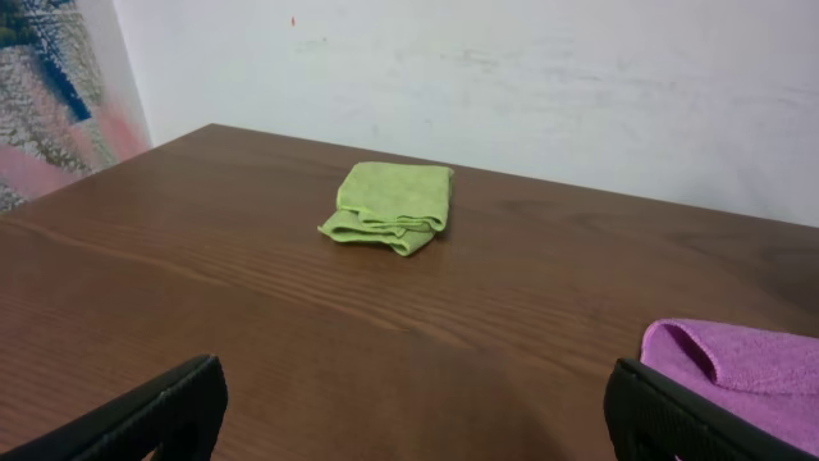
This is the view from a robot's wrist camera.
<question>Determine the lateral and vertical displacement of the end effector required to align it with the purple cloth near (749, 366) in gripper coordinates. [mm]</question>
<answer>Right 254 millimeters, then down 156 millimeters</answer>
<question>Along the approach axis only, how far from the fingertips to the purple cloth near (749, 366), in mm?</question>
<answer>Approximately 163 millimeters</answer>
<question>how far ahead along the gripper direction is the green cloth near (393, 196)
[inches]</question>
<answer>Approximately 13.7 inches</answer>
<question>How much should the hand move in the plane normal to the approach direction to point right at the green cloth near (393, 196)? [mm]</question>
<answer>Left 21 millimeters, then down 92 millimeters</answer>
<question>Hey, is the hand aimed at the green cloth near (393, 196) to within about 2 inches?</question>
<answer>No</answer>
